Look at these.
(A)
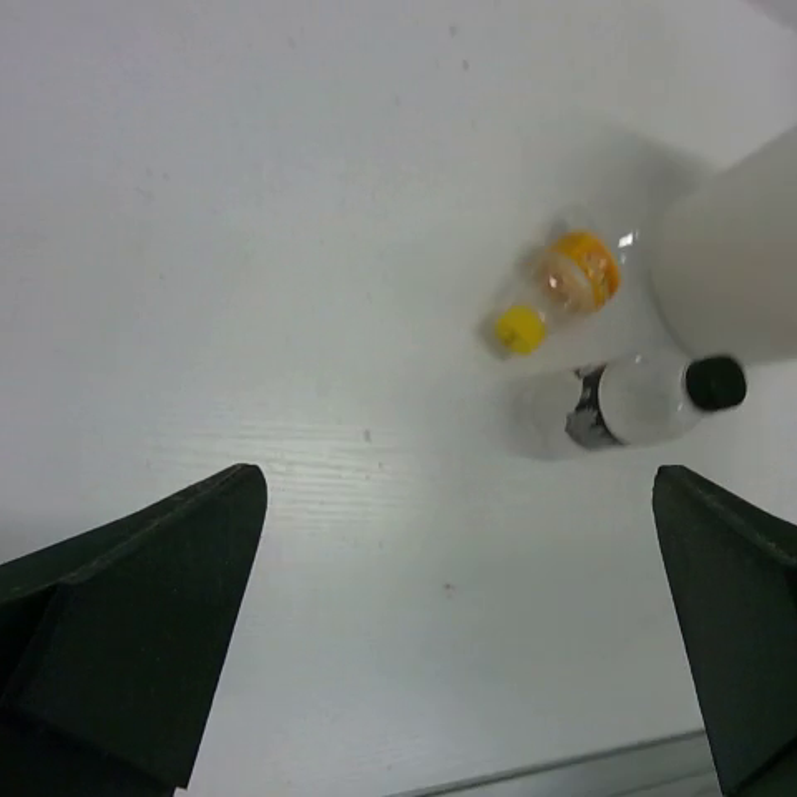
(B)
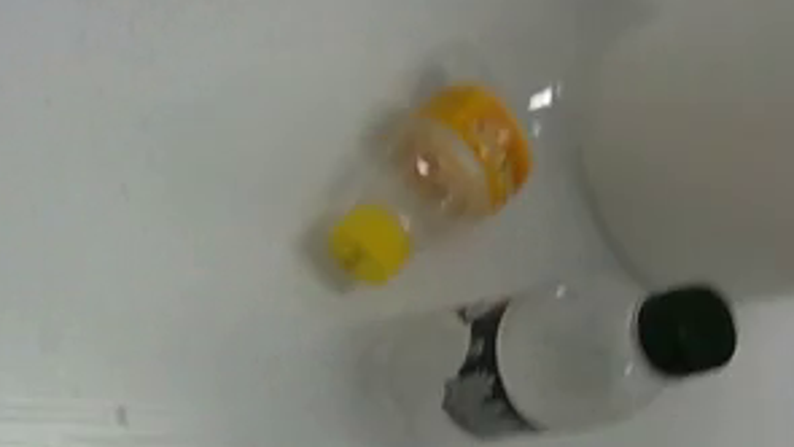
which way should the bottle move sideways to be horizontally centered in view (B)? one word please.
left

